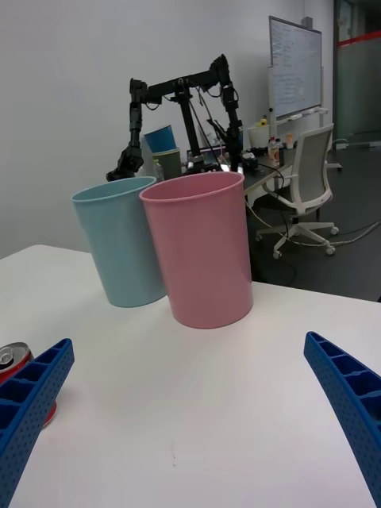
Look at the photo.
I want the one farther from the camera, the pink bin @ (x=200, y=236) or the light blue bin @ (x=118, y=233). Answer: the light blue bin
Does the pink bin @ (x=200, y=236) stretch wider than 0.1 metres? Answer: yes
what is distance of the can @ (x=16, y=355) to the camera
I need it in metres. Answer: about 0.365 metres
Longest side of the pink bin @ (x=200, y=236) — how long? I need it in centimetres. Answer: about 26.7 centimetres
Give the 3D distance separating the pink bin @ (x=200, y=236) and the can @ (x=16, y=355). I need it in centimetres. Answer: about 27.3 centimetres
